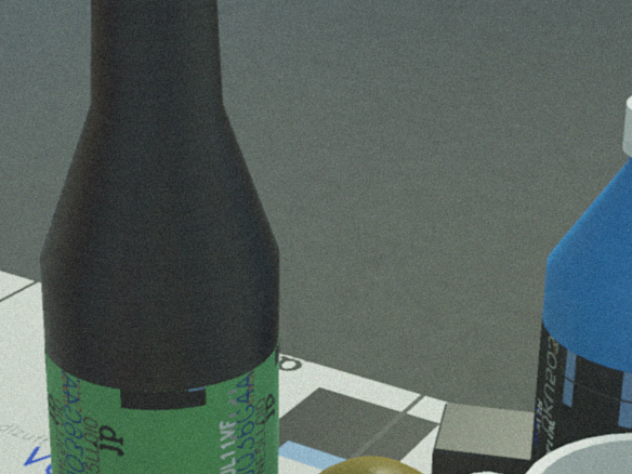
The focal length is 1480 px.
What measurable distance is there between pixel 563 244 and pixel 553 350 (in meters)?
0.031

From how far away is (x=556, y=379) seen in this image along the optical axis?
1.387 feet

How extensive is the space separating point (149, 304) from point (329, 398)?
0.827 feet

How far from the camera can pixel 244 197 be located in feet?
1.173

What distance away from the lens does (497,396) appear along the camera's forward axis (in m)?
2.166

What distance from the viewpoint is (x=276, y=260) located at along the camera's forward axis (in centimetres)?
36.8

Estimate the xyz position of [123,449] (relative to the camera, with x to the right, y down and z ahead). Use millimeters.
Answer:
(-47, 52, 361)

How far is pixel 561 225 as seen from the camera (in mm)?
2781

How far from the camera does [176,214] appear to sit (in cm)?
34.5

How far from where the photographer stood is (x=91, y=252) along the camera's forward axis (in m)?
0.348

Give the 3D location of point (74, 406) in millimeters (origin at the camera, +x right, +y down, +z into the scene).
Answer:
(-59, 42, 364)

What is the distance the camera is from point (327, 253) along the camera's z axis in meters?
2.640

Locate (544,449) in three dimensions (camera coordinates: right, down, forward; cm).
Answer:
(6.7, 6.2, 43.5)

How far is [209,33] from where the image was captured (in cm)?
34.4

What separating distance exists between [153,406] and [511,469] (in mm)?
170

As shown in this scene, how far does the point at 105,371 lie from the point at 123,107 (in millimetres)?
63
